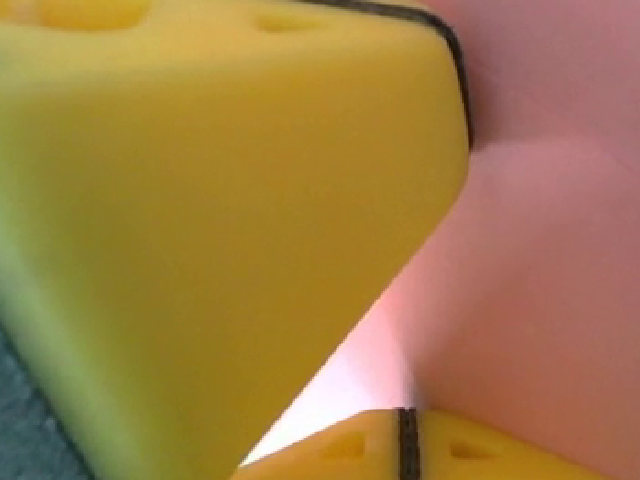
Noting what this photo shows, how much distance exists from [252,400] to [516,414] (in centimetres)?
3.8

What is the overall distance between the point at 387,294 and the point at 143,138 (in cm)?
5.1

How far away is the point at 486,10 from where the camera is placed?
0.058 metres

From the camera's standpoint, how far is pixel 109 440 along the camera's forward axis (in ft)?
0.152

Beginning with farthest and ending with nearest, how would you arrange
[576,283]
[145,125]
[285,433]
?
[285,433] → [576,283] → [145,125]

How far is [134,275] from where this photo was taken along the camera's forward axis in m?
0.042

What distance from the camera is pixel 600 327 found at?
0.064 meters

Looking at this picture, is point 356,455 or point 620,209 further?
point 356,455

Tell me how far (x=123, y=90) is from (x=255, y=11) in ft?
0.053

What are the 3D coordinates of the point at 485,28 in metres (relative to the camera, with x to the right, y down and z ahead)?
(0.014, -0.018, 0.059)

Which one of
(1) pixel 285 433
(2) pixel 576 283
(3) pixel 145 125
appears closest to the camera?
(3) pixel 145 125

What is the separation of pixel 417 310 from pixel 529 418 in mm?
17

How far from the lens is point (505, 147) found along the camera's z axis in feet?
0.208

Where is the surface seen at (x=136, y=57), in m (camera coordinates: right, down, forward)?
(-0.010, -0.010, 0.040)

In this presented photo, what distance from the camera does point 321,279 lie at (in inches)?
2.09

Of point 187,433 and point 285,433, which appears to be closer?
point 187,433

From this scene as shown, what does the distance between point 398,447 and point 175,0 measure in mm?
52

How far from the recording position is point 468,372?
8.2 centimetres

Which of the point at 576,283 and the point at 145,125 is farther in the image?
the point at 576,283

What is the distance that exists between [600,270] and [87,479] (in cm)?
4.3

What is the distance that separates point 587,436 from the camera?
72 millimetres

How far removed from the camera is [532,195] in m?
0.063

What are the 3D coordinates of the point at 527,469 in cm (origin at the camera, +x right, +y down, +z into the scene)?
(2.1, 2.3, 7.3)
